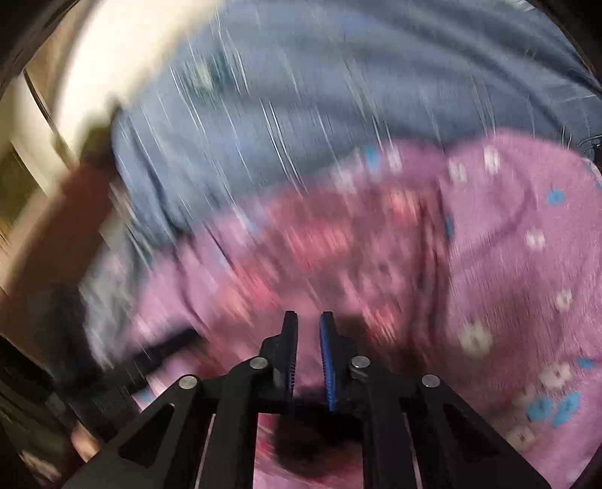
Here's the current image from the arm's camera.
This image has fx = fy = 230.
**Question:** Okay, how far behind point (367,376) does point (113,239) sit? In inches, please. Round it.
**Answer:** It's 20 inches farther away.

**Question:** What depth does the camera see point (433,222) at? In inches, please. Round it.
**Answer:** Approximately 7 inches.

**Question:** what is distance of point (388,73) to the camera
In inches, please. Round it.
**Answer:** I'd estimate 8 inches.

